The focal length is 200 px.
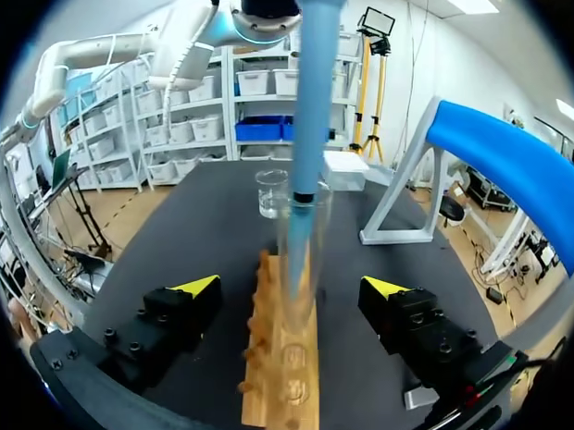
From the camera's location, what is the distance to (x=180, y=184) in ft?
1.715

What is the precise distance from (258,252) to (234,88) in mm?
1732

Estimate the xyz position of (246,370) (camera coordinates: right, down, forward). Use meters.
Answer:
(-0.044, 0.166, 0.156)

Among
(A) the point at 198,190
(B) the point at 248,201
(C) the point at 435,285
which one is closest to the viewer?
(C) the point at 435,285

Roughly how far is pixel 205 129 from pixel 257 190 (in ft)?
5.089

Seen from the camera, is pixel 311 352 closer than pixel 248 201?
Yes

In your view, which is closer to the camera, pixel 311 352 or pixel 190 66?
pixel 311 352

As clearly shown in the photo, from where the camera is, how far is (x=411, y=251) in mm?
309

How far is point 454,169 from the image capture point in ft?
6.878

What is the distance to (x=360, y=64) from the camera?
118.8 cm

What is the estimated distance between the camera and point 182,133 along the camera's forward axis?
166.5 cm

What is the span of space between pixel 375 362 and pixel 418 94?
272.4 cm

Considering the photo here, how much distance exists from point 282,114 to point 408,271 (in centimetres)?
218.5

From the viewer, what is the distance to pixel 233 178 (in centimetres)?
54.5

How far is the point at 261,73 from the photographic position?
53.16 inches

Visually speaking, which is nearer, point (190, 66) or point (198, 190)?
point (190, 66)

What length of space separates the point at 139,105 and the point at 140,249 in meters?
2.159

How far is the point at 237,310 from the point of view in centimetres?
23.3

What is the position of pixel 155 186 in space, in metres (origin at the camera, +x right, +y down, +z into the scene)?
(-1.755, -0.369, 2.150)

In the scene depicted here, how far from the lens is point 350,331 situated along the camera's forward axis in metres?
0.205

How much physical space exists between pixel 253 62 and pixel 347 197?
6.493 ft

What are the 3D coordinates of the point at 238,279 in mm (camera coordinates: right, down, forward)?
(-73, 96, 274)

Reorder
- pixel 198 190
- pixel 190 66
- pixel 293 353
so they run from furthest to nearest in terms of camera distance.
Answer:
pixel 198 190, pixel 190 66, pixel 293 353
